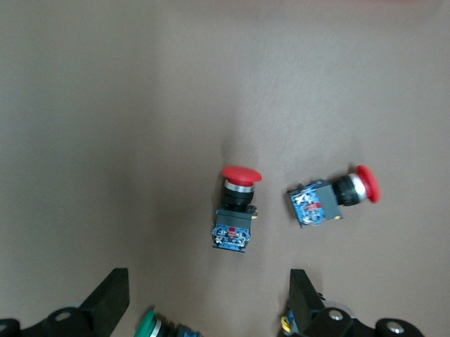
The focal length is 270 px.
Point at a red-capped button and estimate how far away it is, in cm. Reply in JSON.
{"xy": [240, 175], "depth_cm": 24.4}
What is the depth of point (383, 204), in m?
0.274
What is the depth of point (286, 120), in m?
0.268
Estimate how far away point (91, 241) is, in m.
0.296
